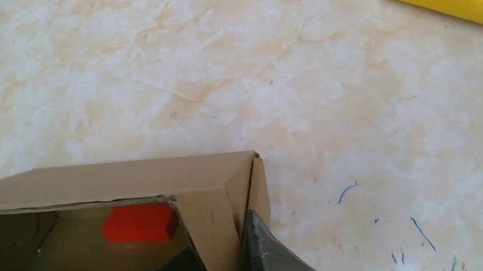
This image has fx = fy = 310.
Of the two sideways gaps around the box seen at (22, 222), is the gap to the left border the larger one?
no
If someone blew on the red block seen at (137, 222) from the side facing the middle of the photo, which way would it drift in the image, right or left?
left
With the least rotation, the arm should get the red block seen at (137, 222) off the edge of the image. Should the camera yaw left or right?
right
